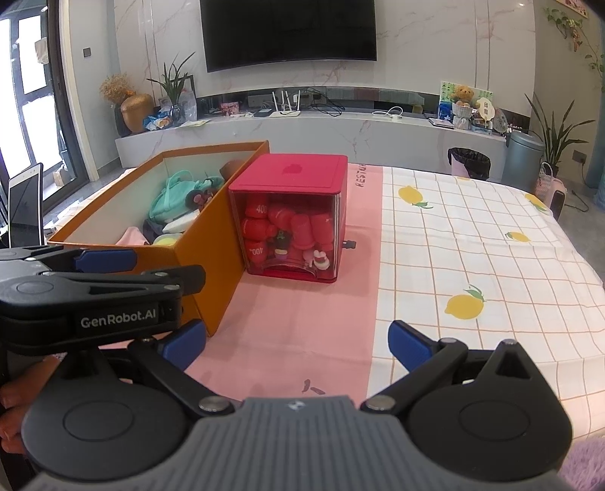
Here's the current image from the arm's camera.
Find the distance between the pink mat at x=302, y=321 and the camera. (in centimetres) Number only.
30.8
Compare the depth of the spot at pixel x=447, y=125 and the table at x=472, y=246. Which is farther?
spot at pixel x=447, y=125
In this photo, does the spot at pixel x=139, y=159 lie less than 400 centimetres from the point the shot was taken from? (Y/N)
Y.
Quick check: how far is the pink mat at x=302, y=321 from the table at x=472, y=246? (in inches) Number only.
11.5
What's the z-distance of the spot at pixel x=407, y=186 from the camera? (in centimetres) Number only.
53.6
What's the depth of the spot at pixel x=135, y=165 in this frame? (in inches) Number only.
85.4
